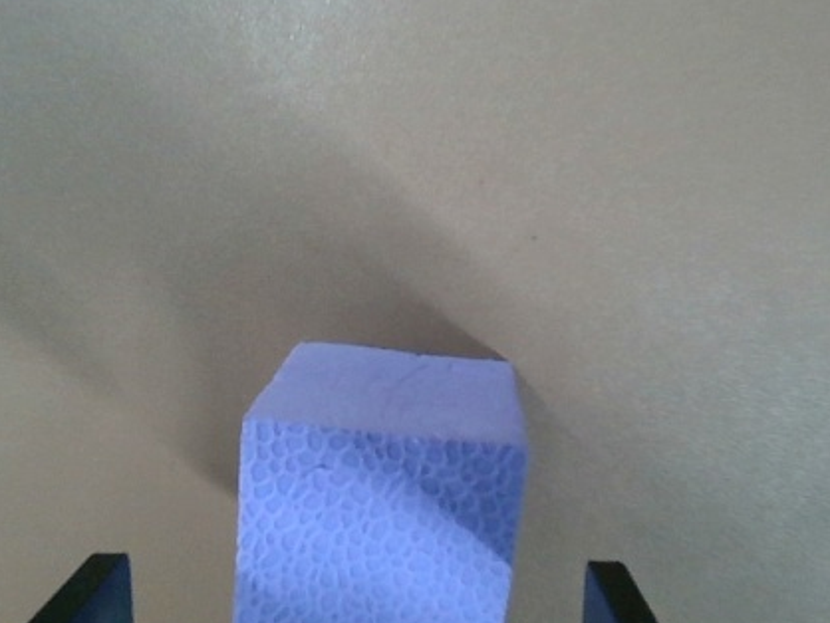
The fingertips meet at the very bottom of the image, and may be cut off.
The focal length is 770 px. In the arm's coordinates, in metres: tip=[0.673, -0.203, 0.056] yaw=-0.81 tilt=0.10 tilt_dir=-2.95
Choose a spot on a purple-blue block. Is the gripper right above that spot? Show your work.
Purple-blue block: pixel (382, 483)
Where the gripper would land: (359, 598)
Error right in the image ≈ 0.006 m
Error up in the image ≈ 0.027 m
Image right, in the arm's axes = (cos(yaw), sin(yaw)) = (cos(-0.81), sin(-0.81)) = (0.689, -0.724)
Image up, in the arm's axes = (-sin(yaw), cos(yaw)) = (0.724, 0.689)
Move = error right × image right + error up × image up = 0.006 × (0.689, -0.724) + 0.027 × (0.724, 0.689) = (0.024, 0.014) m
New position = tip + move = (0.673, -0.203) + (0.024, 0.014) = (0.697, -0.189) m
Length of the move = √(0.024² + 0.014²) = 0.028 m
Lined up (within 0.02 m)? 0.028 ≥ 0.02, so no
